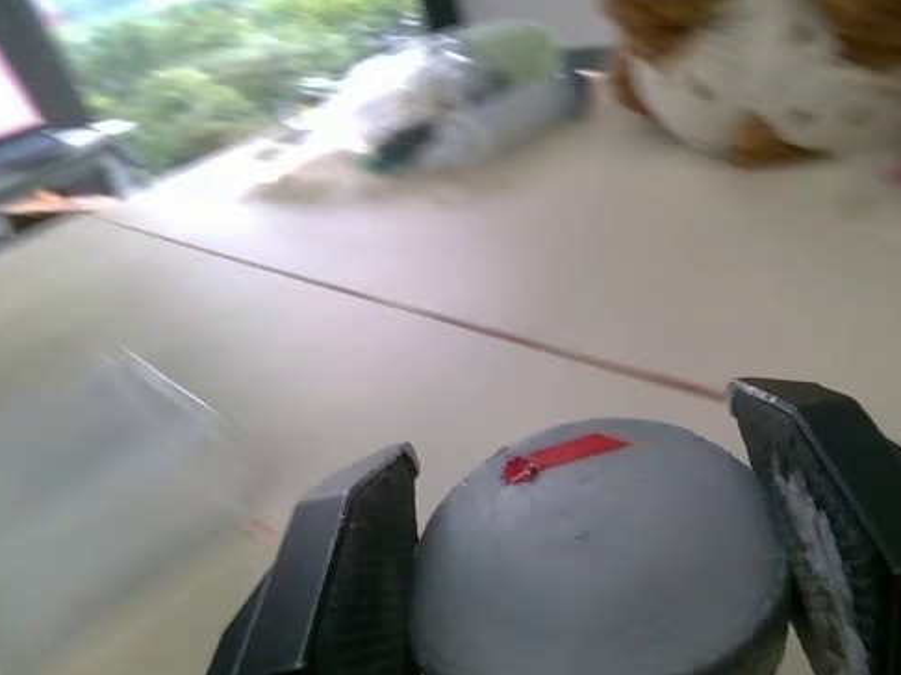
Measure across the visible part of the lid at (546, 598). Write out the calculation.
Physical size ≈ 4.2 cm
Edge pixels: (411, 611), (788, 576)
Size in the image = sqrt((788 - 411)^2 + (611 - 576)^2) = 379 px
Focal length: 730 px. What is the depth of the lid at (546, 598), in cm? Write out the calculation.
Depth = focal length * physical size / size in the image = 730 * 4.2 / 379 = 8.1 cm
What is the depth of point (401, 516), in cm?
9.3
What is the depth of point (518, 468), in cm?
9.7
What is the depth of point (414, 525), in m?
0.098
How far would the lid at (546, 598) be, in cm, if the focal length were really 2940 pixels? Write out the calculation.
Depth = focal length * physical size / size in the image = 2940 * 4.2 / 379 = 32.6 cm
